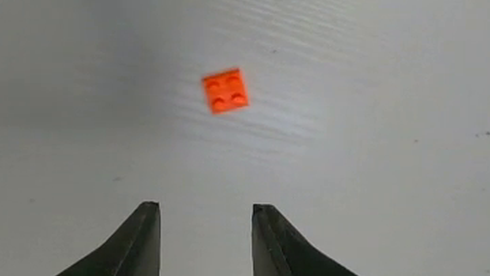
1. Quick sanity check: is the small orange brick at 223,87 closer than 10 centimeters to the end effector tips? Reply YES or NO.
YES
